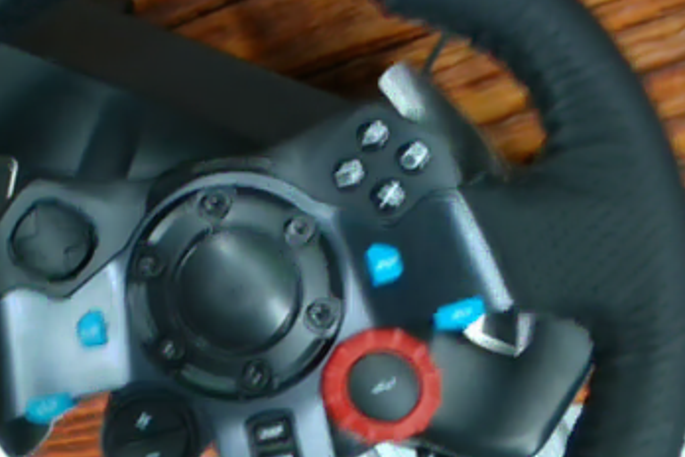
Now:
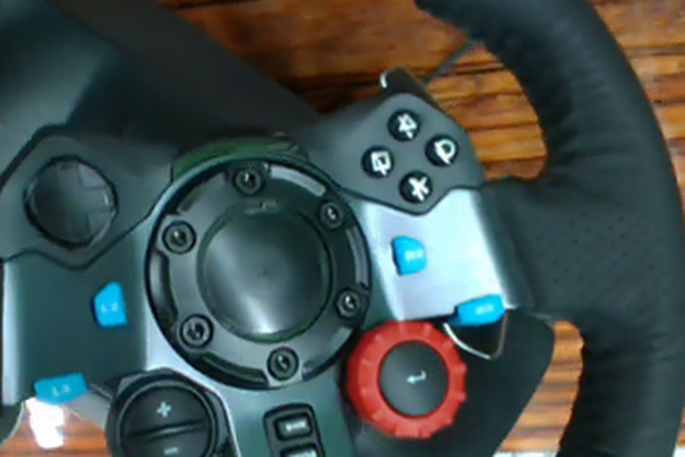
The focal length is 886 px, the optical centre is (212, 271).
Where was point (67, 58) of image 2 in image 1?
[74, 92]
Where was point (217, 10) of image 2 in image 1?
[232, 11]
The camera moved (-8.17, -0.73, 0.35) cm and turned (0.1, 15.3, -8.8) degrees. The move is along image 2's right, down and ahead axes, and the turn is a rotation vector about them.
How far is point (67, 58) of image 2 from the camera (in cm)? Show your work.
Match in image 1: (74, 92)
Lens distortion: small
Corrected for the turn = (74, 92) rotated by (-0.1, -15.3, 8.8) degrees = (-152, 40)
Shift in x = -152 - 67 = -219 px
Pixels from centre = -152 - 212 = -364 px
Depth = (focal length × move right - pixels from centre × move ahead) / shift = (886 × (-8.17) - (-364) × 0.35) / (-219) = (-7238.62 - (-127.4)) / (-219) = -7111.22 / (-219) = 32.5 cm
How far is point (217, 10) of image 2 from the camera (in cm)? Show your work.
Match in image 1: (232, 11)
Lens distortion: small
Corrected for the turn = (232, 11) rotated by (-0.1, -15.3, 8.8) degrees = (33, -6)
Shift in x = 33 - 217 = -184 px
Pixels from centre = 33 - 212 = -179 px
Depth = (focal length × move right - pixels from centre × move ahead) / shift = (886 × (-8.17) - (-179) × 0.35) / (-184) = (-7238.62 - (-62.65)) / (-184) = -7175.97 / (-184) = 39.0 cm
